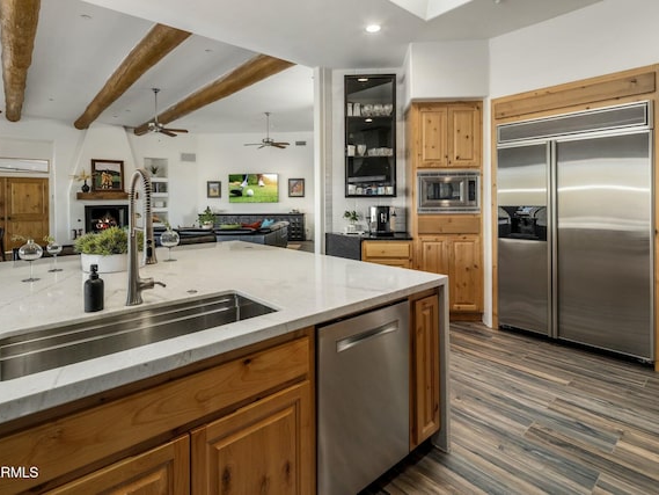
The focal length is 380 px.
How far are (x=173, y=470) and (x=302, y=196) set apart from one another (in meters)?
10.2

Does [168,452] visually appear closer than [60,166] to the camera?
Yes

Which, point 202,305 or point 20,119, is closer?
point 202,305

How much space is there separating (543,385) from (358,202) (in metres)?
2.66

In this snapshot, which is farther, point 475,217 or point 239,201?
point 239,201

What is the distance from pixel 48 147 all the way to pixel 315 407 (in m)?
10.1

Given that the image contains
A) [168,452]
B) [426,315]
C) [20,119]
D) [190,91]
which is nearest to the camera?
[168,452]

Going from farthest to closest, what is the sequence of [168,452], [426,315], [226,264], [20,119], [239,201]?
[239,201] > [20,119] > [226,264] > [426,315] > [168,452]

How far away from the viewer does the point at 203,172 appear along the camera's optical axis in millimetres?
10682

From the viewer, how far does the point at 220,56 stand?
5009mm

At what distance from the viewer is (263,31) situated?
3496 millimetres

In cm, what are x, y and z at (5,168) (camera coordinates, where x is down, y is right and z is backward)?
(-172, -707, -824)

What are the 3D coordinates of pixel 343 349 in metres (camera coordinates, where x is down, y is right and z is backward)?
(0.37, 0.05, -1.39)

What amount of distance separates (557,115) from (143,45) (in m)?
4.39

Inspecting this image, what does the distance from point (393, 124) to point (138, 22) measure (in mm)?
2919

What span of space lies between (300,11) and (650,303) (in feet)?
11.6

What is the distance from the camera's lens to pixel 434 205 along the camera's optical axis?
3.96 meters

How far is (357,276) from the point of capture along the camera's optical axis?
186 centimetres

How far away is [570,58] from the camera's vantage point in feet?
10.7

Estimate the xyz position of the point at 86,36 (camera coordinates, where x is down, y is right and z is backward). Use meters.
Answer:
(-2.43, -2.80, -4.36)

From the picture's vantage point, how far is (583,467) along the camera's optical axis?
178cm

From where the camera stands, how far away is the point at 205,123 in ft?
30.6

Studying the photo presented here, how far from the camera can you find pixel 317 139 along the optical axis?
4.44m
